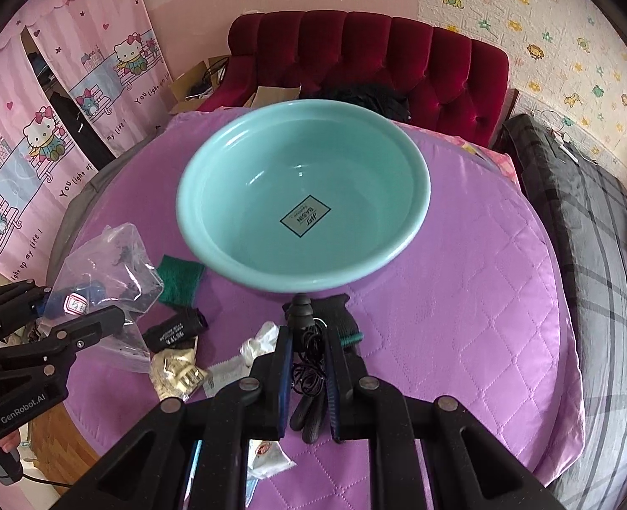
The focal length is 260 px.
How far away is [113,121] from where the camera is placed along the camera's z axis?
0.88 meters

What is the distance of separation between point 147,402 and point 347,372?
11.81 inches

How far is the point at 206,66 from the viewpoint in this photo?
109.2 centimetres

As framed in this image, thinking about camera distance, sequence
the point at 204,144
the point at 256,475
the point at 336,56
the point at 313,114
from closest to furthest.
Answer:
the point at 256,475 < the point at 204,144 < the point at 313,114 < the point at 336,56

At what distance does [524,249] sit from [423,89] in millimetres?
890

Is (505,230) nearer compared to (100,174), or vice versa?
(505,230)

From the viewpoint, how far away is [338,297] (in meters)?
0.24

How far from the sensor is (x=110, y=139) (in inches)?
35.94

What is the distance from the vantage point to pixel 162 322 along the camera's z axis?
25.5 centimetres

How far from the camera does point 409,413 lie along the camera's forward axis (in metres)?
0.07

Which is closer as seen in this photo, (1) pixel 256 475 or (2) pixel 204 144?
(1) pixel 256 475

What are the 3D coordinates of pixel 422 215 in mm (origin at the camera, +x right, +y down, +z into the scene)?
(99, -36, 216)

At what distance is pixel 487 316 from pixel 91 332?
1.221ft

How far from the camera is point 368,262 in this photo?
19.9cm

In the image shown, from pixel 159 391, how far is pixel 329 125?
0.40 m

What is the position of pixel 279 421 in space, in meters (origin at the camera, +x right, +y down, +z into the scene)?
(-0.010, 0.050, 0.066)

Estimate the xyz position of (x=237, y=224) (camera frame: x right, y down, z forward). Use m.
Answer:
(-0.100, -0.040, 0.326)

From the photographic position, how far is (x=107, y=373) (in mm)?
247

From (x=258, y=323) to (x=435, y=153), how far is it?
38.6 centimetres

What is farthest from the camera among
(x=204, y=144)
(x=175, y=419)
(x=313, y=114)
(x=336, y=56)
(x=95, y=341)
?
(x=336, y=56)

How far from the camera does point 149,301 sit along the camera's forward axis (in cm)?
15.1

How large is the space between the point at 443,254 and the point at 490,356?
0.14 meters

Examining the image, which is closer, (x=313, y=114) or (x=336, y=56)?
(x=313, y=114)
